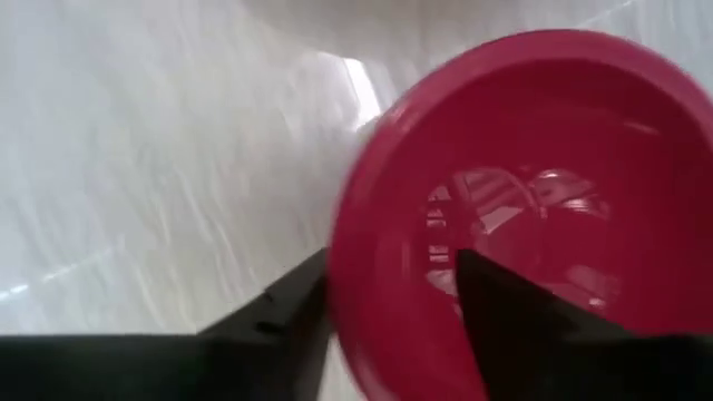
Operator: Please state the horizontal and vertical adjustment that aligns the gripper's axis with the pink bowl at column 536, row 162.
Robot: 4.6 cm right, then 2.8 cm up
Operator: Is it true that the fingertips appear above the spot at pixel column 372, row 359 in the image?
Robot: yes
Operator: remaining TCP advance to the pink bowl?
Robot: 1.5 cm
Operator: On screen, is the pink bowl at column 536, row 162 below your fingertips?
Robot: no
